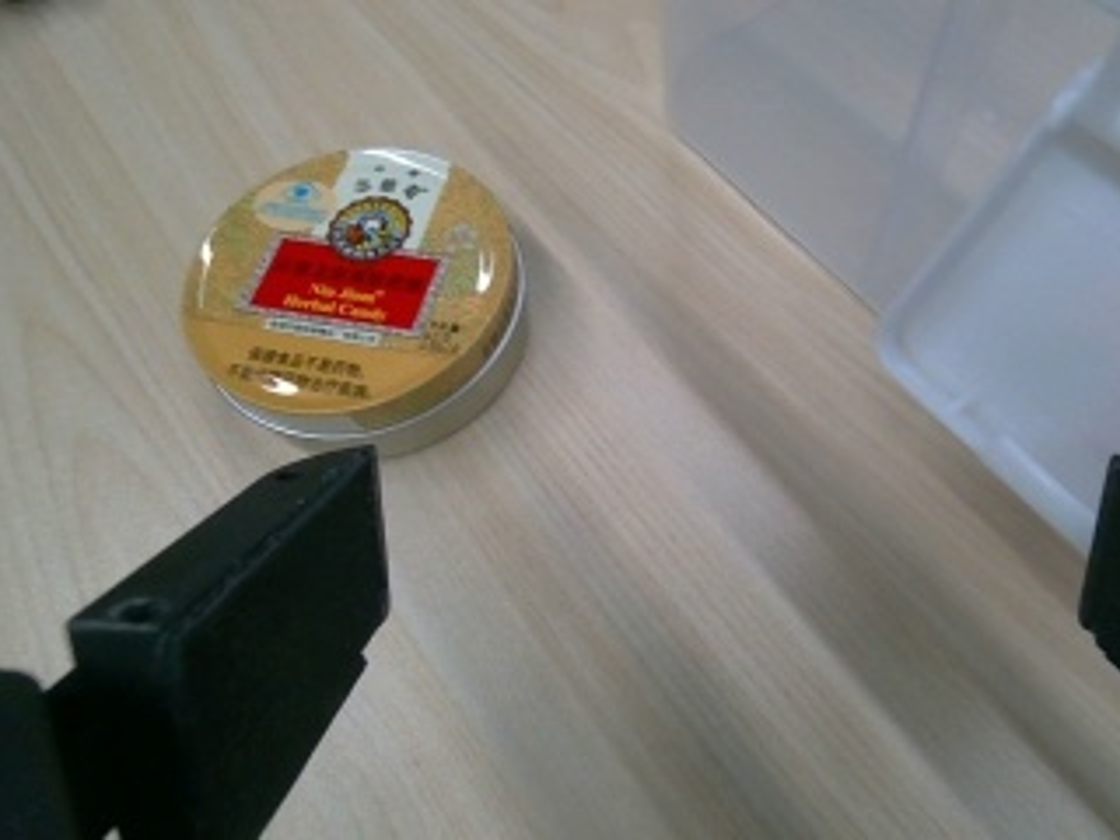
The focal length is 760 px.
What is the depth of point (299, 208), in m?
0.168
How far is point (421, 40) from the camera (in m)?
0.229
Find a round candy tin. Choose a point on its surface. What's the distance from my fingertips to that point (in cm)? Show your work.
Where the fingertips would meet: at (716, 464), depth ~ 11.2 cm
Round candy tin: at (355, 278), depth ~ 16.0 cm
Ahead = object depth - fingertip depth = 16.0 - 11.2 = 4.8 cm
Right of the fingertips ~ -7.2 cm
Down from the fingertips ~ -3.6 cm
Distance = sqrt(ahead**2 + right**2 + down**2) = sqrt(4.8**2 + (-7.2)**2 + (-3.6)**2) = 9.4 cm
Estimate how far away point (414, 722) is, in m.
0.142
